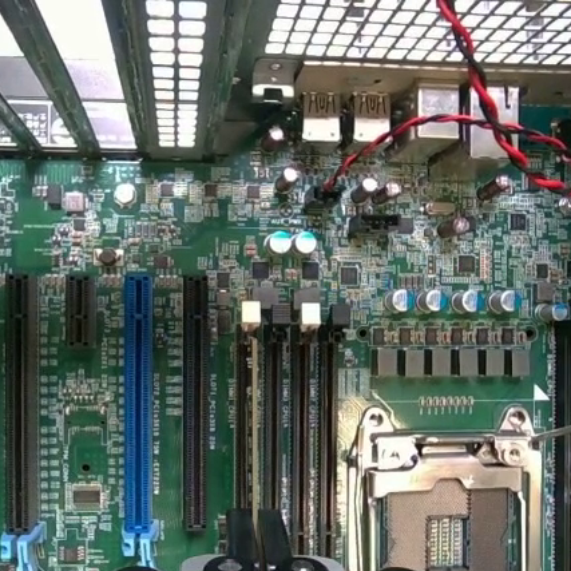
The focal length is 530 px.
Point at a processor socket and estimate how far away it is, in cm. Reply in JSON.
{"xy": [449, 508], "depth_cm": 19.9}
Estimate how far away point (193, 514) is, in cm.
19.1
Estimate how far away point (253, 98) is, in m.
0.174
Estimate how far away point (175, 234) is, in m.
0.194
